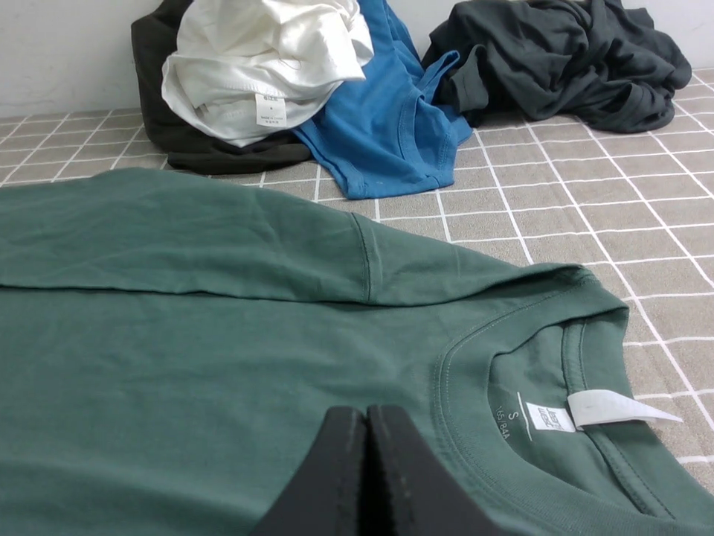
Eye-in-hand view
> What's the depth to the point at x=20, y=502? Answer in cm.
29.7 cm.
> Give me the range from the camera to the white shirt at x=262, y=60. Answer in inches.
22.9 in.
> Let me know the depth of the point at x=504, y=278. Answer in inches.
15.9 in.
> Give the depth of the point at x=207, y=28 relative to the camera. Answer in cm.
59.8 cm.
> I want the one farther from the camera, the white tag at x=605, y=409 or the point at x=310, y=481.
The white tag at x=605, y=409.
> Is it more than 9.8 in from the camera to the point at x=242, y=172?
Yes.
